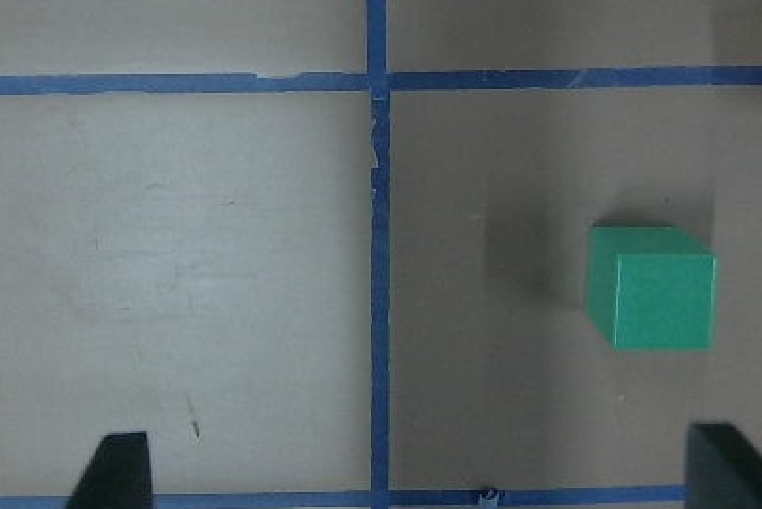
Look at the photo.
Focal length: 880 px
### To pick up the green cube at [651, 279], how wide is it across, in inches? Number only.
2.5

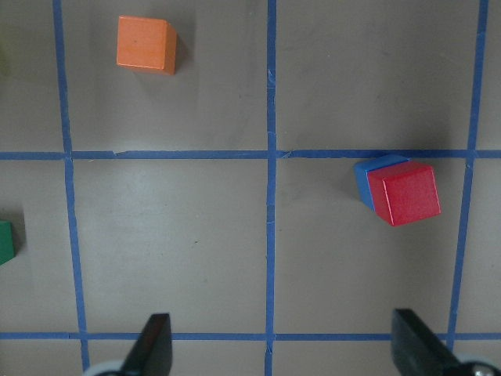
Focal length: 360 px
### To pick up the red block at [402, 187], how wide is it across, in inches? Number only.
2.3

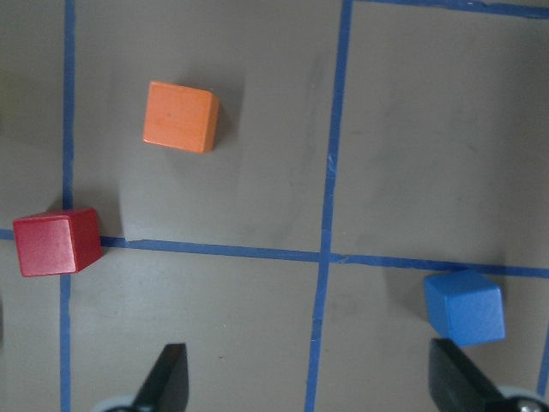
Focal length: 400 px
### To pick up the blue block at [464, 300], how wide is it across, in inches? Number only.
2.6

